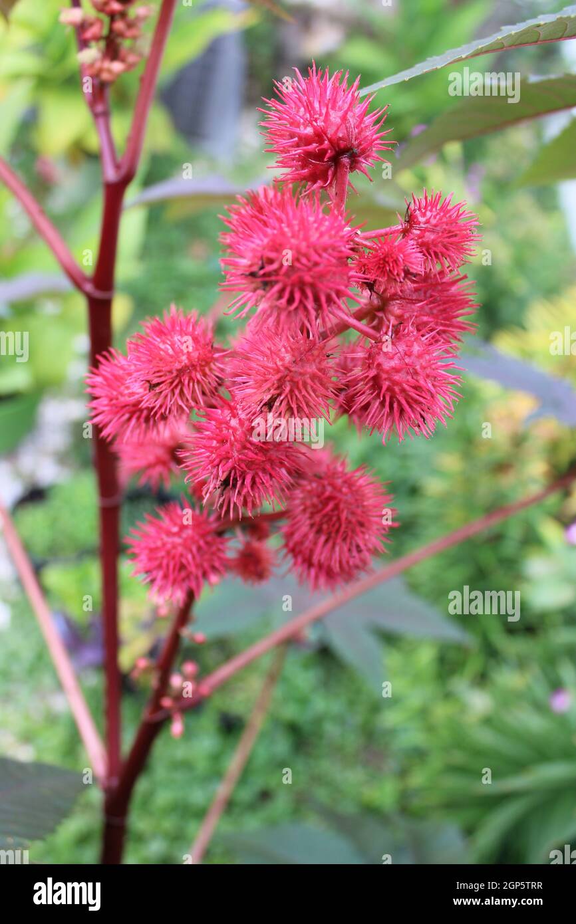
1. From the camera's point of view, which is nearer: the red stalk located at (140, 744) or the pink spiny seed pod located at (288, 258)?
The pink spiny seed pod is the nearer one.
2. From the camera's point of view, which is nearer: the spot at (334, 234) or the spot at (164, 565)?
The spot at (334, 234) is the nearer one.
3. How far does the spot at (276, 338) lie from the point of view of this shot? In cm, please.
I'd say 19.2 cm.
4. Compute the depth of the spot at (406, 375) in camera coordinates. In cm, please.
Roughly 19.2 cm from the viewpoint.
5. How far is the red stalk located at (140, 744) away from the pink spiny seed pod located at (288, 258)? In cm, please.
I'd say 13.3 cm.
